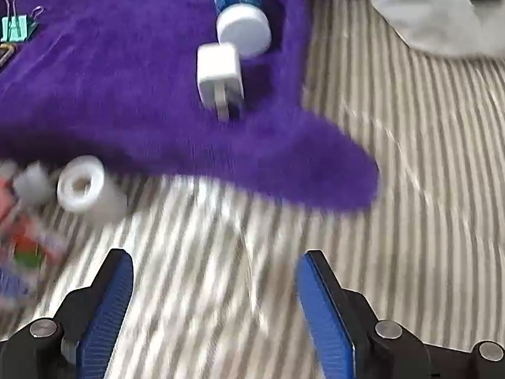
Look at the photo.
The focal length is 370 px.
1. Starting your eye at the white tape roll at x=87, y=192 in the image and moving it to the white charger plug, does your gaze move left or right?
Right.
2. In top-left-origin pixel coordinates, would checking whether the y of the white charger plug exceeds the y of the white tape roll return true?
No.
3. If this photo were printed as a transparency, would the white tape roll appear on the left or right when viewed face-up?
Left.
